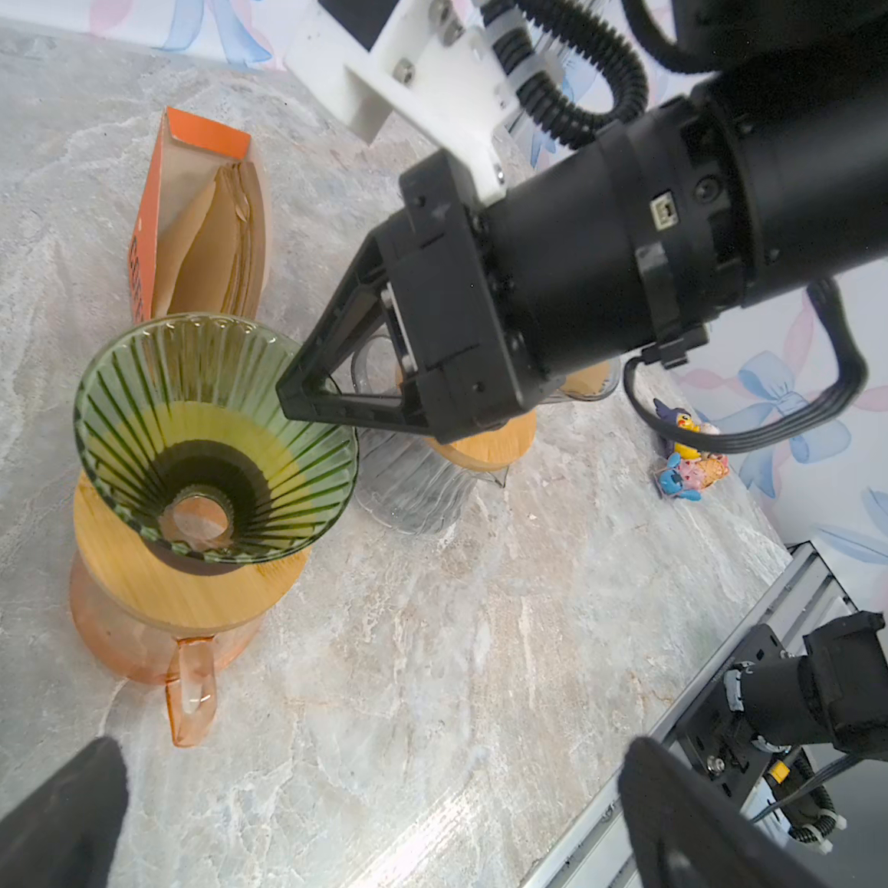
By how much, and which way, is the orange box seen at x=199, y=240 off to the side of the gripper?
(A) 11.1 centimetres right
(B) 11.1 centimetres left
B
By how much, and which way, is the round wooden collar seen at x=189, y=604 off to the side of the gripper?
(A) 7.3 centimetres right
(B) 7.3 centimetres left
B
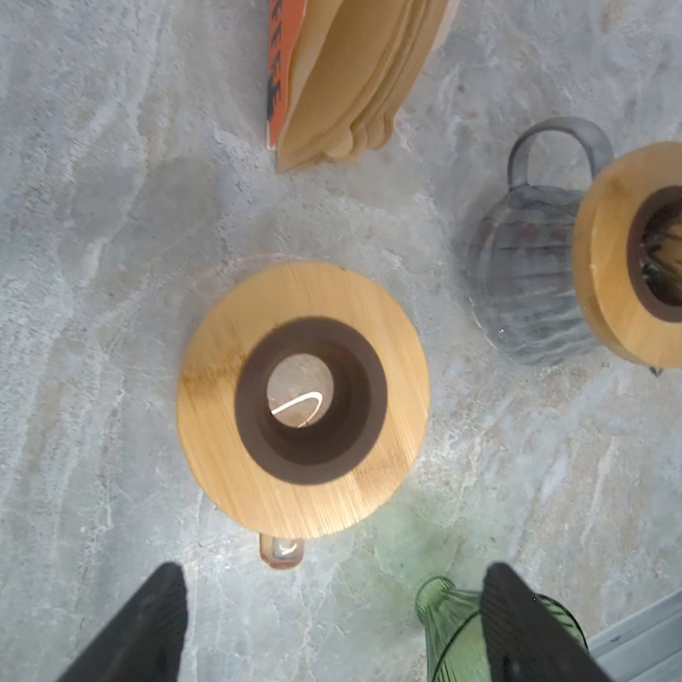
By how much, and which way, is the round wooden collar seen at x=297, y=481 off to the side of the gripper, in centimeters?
1.4 centimetres left.
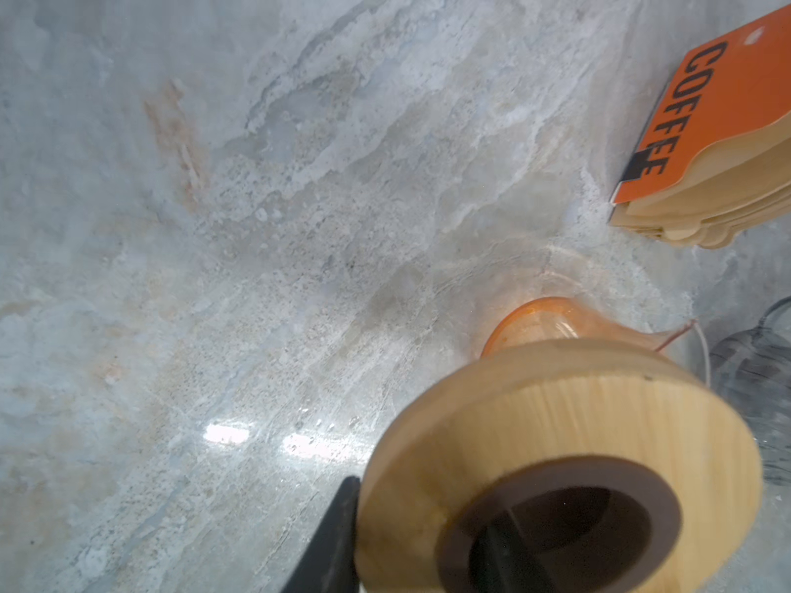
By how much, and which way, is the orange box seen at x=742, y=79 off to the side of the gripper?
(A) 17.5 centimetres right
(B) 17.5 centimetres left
A
